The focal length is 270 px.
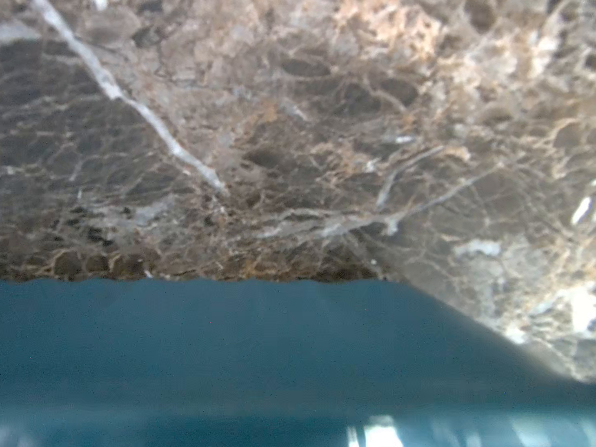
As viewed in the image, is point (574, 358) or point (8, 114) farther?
point (574, 358)

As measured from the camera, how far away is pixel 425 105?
0.300 ft

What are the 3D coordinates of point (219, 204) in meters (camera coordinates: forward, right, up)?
(0.085, -0.026, 0.006)

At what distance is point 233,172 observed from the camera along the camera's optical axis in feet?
0.277

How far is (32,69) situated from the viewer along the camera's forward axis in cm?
6.9

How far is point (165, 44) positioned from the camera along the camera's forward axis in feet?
0.245

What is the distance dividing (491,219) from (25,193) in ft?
0.495

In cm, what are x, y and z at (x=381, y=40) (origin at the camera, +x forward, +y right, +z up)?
(8.6, 2.4, 5.1)

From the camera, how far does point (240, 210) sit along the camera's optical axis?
3.42 inches

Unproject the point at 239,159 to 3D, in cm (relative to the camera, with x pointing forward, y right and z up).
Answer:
(8.4, -1.9, 1.9)

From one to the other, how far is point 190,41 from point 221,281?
69 mm

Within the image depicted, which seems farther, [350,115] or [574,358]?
[574,358]

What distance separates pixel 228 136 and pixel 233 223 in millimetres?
25

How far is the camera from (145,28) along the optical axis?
0.073 meters

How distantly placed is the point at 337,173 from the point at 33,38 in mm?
97

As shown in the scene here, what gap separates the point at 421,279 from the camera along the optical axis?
0.333 feet

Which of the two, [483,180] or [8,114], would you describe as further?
[483,180]

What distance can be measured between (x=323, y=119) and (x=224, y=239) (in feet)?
0.154

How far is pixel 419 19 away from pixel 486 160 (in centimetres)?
4.6

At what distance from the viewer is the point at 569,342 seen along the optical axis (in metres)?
0.116

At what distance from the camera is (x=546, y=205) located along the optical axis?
0.104 meters
